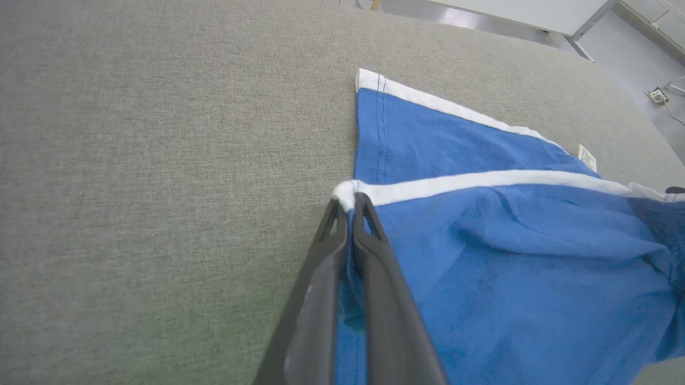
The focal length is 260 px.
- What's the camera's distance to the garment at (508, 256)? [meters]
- 0.149 meters
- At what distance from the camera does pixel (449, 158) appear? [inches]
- 7.1 inches
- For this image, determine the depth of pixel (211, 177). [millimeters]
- 132 millimeters
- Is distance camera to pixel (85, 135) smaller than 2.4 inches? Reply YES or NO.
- NO
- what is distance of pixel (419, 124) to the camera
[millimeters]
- 189 millimeters
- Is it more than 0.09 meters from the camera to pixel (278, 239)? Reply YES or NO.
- YES
